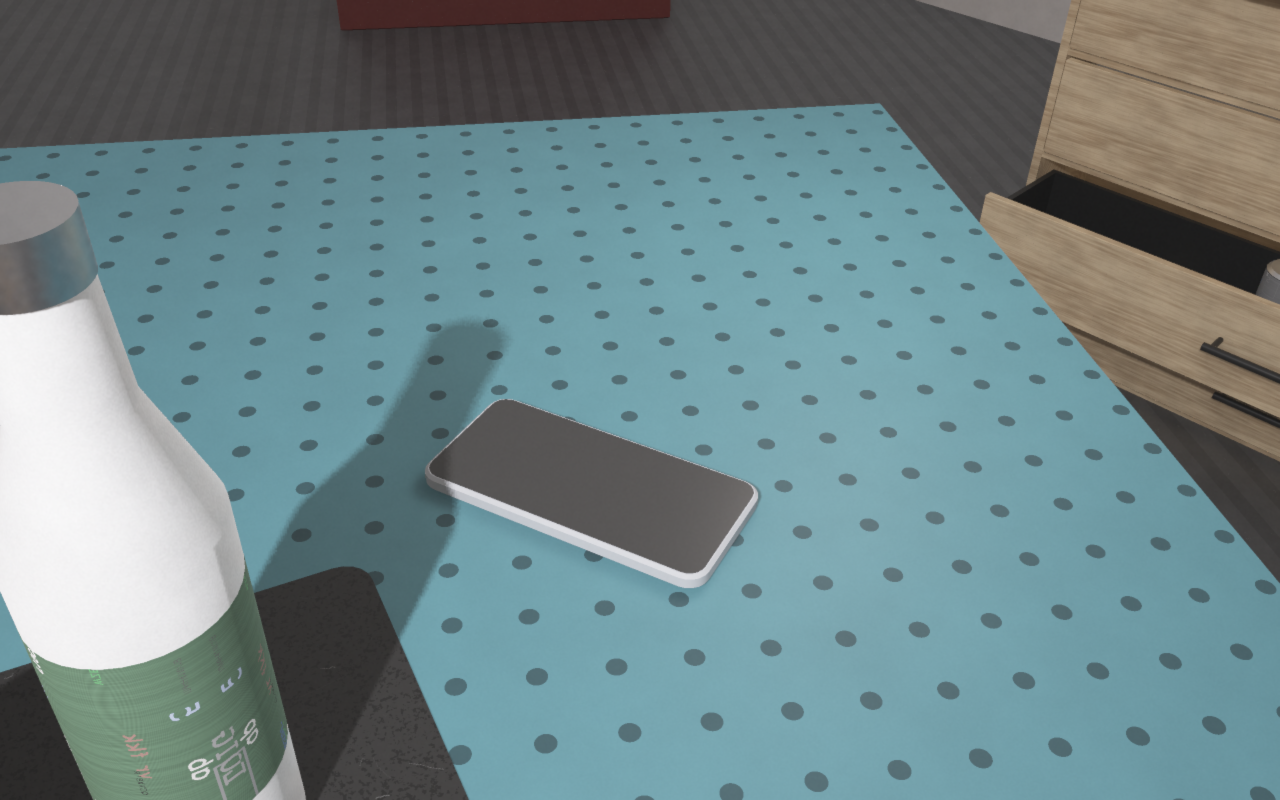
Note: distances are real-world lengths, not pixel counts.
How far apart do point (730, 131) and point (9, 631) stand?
0.575 metres

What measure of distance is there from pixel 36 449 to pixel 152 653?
0.063 metres

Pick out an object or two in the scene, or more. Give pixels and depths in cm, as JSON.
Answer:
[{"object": "bottle", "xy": [121, 543], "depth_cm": 28.5}]

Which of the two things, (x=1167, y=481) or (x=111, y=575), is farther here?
(x=1167, y=481)

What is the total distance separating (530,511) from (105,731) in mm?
219

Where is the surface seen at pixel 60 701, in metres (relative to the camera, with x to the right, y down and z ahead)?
(-0.156, 0.081, 0.314)

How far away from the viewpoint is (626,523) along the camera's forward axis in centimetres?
50.3

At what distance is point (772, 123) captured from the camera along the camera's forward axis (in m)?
0.859

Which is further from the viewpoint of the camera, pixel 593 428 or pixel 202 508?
pixel 593 428

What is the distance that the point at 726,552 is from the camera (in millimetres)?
500

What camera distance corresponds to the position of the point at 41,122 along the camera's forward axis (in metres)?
2.439

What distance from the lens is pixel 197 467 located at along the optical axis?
0.307m

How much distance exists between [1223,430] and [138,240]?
1.498 m

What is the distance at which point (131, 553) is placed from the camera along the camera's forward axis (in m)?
0.287

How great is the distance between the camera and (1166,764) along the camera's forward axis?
421 millimetres

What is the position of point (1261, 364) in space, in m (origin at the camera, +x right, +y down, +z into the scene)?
(0.764, -0.044, 1.431)

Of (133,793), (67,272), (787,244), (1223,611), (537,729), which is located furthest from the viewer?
(787,244)

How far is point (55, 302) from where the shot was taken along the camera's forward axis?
256 millimetres
